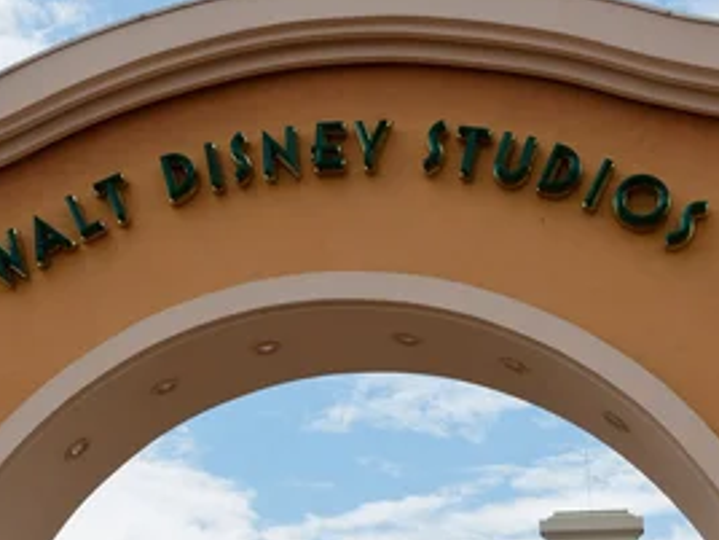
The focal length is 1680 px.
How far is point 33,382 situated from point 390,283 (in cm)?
206

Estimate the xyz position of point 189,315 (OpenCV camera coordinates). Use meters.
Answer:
(-0.93, 0.25, 9.19)

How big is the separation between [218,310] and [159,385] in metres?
0.75

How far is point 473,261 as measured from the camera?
9117 mm

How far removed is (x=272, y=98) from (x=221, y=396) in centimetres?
185

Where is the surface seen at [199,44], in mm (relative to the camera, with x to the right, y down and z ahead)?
(-905, -1277, 9547)

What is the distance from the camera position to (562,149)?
918cm

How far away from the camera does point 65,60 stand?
31.8 ft

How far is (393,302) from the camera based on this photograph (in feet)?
29.6

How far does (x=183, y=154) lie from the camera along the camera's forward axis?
9577mm

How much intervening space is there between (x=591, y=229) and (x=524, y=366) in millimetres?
832

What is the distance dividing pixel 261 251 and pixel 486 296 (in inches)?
50.4

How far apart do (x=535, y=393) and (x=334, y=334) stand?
3.90 feet

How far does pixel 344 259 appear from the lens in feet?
30.2

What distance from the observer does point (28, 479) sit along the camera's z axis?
30.7 ft

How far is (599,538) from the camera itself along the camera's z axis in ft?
52.5

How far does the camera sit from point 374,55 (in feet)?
31.3

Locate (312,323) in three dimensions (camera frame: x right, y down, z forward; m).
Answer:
(-0.26, 0.30, 9.38)
